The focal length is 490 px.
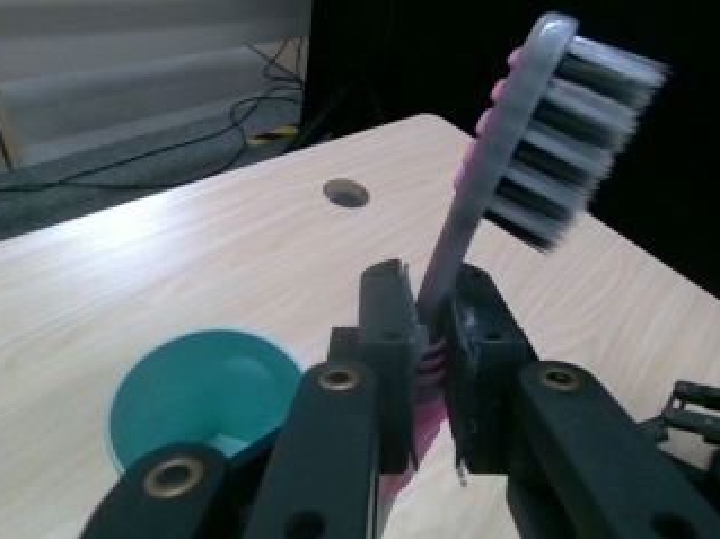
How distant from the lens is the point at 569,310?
46.0 centimetres

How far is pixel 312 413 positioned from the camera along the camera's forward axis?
0.215ft

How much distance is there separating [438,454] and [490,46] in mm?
1085

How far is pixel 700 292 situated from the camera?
532 millimetres

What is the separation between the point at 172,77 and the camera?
6.111 feet

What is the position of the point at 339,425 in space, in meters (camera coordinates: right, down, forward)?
(-0.003, 0.020, 0.063)

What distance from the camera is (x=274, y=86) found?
6.648 feet

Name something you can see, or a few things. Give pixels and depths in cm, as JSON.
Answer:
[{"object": "toothbrush", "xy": [536, 145], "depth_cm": 8.0}, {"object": "cup", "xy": [202, 395], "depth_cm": 26.4}]

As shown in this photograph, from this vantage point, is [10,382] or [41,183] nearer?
[10,382]

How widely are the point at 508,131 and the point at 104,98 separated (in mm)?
1904

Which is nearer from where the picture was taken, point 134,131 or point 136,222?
point 136,222

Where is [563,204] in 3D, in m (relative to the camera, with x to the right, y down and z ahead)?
(0.034, -0.011, 0.081)

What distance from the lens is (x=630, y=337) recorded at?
0.45 metres

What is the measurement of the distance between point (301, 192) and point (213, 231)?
10.4cm

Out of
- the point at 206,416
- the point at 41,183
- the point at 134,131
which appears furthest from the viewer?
the point at 134,131

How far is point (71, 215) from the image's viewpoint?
50.43 inches

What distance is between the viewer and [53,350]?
31.8 centimetres

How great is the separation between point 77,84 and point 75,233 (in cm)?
160.2
